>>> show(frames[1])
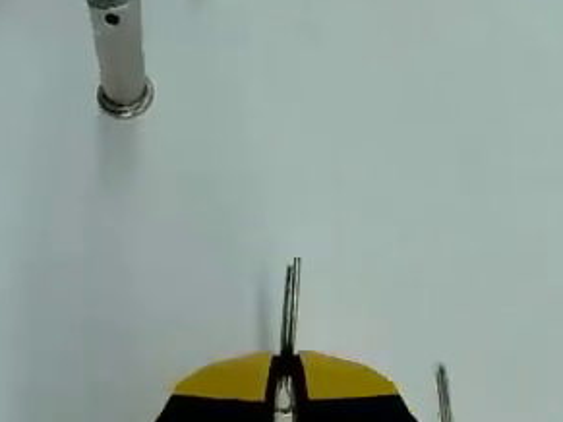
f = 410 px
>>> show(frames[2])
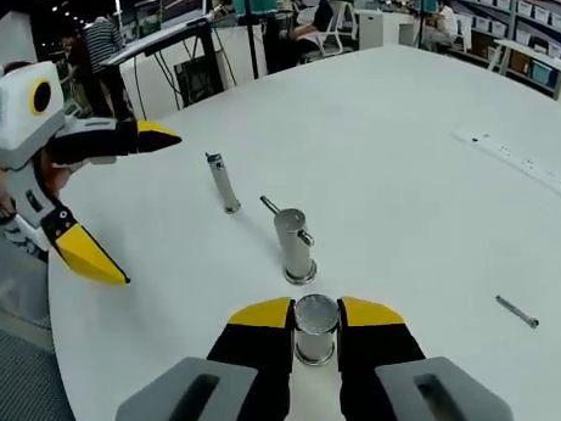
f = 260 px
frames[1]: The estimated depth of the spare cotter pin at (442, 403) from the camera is one hundred sixty-four millimetres.
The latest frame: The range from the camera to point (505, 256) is one hundred sixty-six millimetres.
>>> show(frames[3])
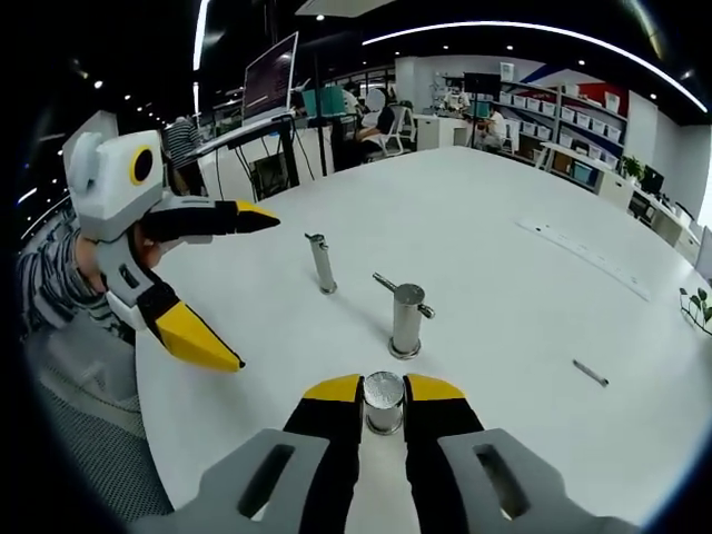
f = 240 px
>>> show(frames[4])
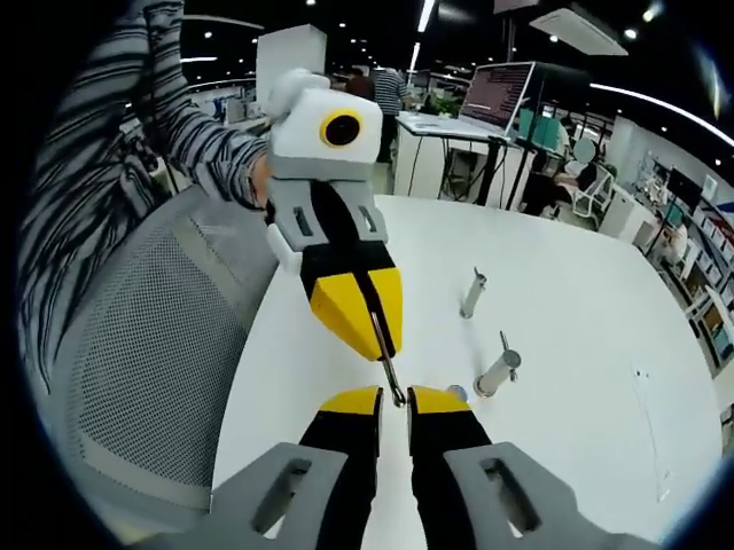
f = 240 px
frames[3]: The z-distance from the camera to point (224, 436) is one hundred twenty-two millimetres.
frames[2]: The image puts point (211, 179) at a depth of three hundred two millimetres.
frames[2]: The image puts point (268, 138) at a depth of three hundred fifty-one millimetres.
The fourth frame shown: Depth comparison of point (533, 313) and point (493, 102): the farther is point (493, 102).
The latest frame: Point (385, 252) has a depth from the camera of one hundred forty-six millimetres.
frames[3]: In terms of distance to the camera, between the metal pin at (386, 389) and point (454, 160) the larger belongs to point (454, 160).
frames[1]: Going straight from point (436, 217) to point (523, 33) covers two hundred thirty millimetres.
